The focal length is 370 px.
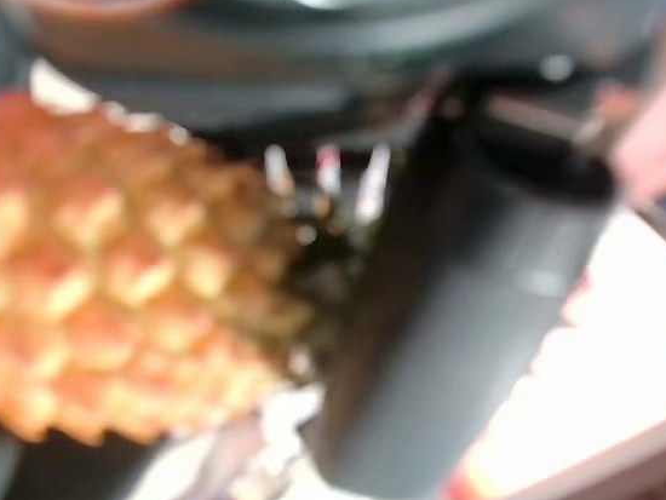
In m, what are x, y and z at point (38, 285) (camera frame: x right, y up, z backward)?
(-0.058, -0.007, -0.072)

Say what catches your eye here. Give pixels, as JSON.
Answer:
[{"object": "pineapple", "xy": [84, 294]}]

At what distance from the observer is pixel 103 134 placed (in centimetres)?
8.2

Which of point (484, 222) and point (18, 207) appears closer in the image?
point (484, 222)

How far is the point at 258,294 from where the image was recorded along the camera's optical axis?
8.3cm

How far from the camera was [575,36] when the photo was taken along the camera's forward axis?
0.157 feet

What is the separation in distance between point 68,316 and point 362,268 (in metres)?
0.061

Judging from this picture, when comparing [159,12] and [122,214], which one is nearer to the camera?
[159,12]

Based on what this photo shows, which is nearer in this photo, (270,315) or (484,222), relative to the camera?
(484,222)

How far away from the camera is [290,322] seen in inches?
3.39

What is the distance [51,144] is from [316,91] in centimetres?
6.3

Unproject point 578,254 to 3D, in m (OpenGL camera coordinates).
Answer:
(0.034, -0.001, -0.050)

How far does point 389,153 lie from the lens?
137 mm

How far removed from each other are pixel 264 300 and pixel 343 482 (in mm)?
45

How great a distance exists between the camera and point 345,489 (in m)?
0.082

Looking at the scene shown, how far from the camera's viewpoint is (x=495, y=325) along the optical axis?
0.055m

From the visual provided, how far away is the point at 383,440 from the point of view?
0.233 feet

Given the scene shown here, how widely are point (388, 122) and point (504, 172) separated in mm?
22
